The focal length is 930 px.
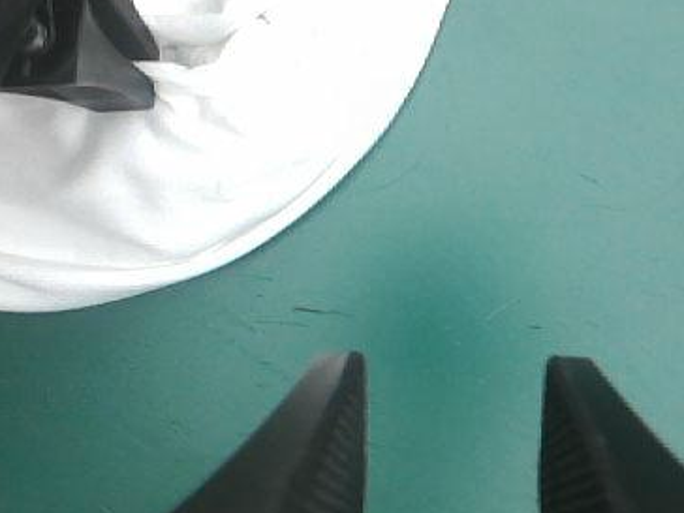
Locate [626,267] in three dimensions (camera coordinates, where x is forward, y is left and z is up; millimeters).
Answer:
(322, -101, -4)

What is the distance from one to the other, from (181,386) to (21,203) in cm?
8.2

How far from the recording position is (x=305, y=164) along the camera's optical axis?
31.4 centimetres

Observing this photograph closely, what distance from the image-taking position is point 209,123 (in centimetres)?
30.4

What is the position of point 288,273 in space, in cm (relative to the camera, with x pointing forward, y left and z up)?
(33.3, 1.9, -0.6)

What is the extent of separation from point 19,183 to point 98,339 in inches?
2.36

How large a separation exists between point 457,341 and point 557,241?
0.050m

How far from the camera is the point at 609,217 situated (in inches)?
12.69

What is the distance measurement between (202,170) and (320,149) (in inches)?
1.54

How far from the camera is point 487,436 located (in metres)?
0.326

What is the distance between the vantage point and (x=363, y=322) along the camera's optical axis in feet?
1.084

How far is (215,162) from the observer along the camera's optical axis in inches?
12.09

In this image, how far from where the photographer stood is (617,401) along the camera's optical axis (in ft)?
0.334

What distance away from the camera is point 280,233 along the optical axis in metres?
0.334

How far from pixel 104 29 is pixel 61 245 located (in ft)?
0.329

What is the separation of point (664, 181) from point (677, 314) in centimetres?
4.7

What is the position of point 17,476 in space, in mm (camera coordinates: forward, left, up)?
(341, 109, -74)

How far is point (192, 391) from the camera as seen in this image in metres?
0.336
